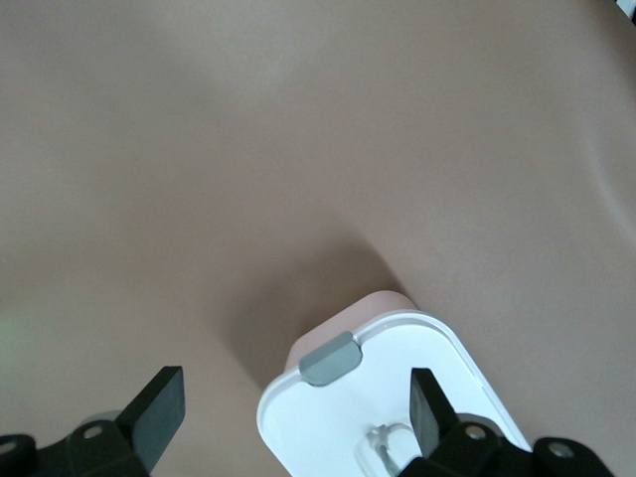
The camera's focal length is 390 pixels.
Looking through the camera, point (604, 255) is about 52 cm away.
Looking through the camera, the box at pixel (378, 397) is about 40 cm away.
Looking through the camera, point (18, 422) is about 58 cm away.
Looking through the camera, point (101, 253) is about 52 cm away.
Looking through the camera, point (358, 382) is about 40 cm away.
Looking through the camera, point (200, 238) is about 52 cm away.
